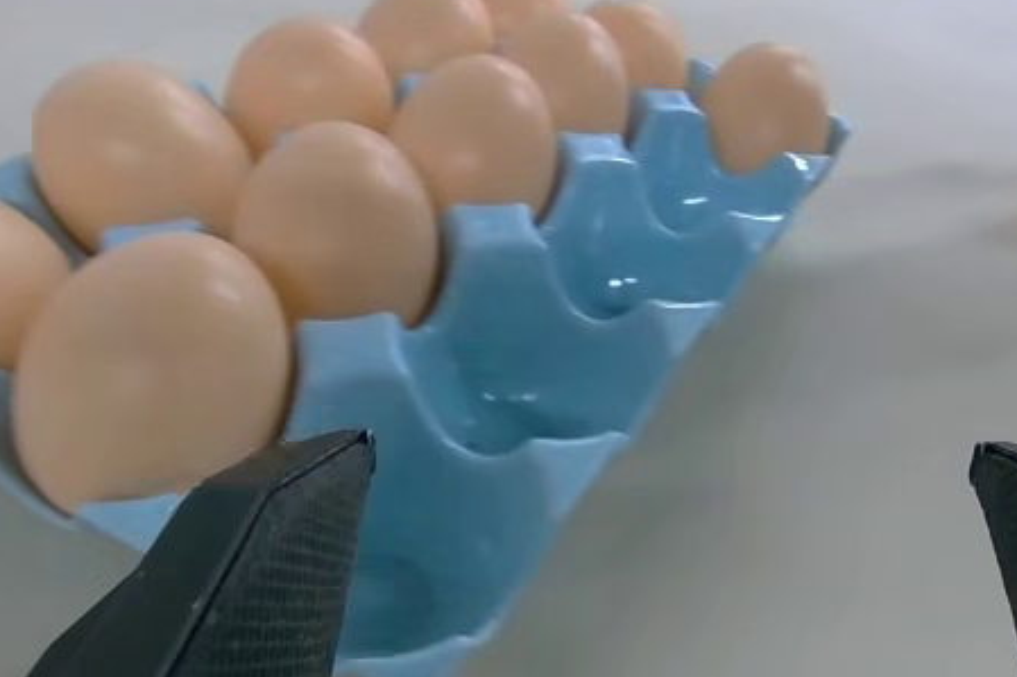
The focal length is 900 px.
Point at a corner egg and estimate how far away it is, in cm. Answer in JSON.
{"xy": [306, 71], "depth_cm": 18.6}
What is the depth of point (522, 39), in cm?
21.6
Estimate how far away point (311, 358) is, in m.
0.143
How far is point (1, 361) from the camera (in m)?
0.139
